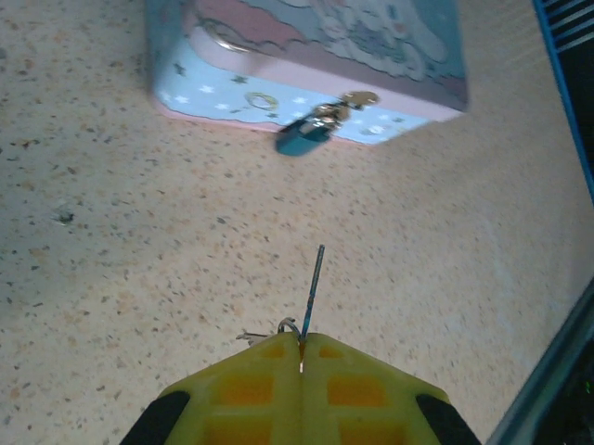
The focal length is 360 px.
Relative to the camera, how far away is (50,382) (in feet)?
0.473

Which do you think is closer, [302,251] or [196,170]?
[196,170]

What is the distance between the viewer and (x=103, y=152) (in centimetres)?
16.8

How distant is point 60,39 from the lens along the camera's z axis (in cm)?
16.4

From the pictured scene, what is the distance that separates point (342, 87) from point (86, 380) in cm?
17.0

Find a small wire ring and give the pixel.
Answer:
(289, 325)

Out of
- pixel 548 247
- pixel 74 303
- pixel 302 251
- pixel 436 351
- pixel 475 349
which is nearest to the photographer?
pixel 74 303

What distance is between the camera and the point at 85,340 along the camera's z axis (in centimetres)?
15.3

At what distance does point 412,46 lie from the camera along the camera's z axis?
0.192 meters

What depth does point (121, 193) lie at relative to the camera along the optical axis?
0.556 ft

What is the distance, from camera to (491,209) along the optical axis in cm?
36.4

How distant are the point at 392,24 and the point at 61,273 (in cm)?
19.5

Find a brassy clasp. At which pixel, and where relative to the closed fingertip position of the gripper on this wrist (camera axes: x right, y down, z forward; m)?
(357, 98), offset (0.029, -0.095, 0.085)

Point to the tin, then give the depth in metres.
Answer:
[306,56], 0.147 metres

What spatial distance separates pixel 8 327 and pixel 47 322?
12 mm

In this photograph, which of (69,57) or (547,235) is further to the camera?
(547,235)

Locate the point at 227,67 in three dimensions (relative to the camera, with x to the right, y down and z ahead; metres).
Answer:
(-0.026, -0.059, 0.137)

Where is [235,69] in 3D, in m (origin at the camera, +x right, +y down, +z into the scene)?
(-0.024, -0.059, 0.140)

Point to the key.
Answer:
[314,278]

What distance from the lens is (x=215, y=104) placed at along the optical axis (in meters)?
0.173

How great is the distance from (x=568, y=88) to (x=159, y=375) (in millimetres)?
702

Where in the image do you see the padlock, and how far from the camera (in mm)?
[302,139], 206 mm
